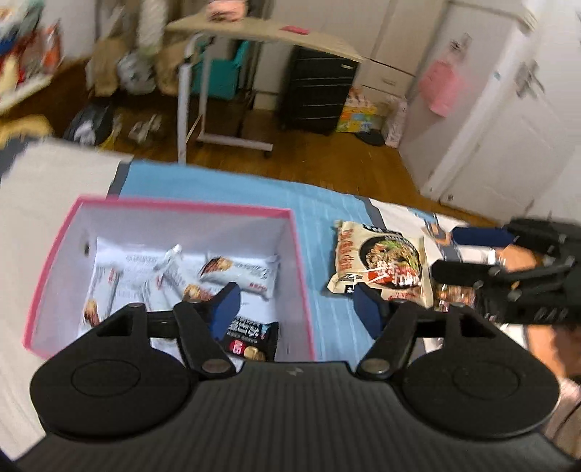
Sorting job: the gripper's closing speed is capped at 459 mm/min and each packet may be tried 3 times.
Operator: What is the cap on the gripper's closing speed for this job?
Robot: The closing speed is capped at 459 mm/min.
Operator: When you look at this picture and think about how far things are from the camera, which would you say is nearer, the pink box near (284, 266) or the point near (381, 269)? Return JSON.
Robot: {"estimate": "pink box"}
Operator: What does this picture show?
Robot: A black gripper is held over an open, pink-edged box with small packets in it, with more packets on the cloth beside it and a cluttered room behind.
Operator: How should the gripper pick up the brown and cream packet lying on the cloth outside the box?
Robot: Grip it gently by an edge so the wrapping doesn't tear or get crushed.
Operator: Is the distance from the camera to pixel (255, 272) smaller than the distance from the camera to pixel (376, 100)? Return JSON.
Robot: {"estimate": true}
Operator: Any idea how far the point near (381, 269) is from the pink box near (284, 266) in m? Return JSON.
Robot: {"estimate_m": 0.164}
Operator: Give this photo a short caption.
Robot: Robot gripper sorting small packets
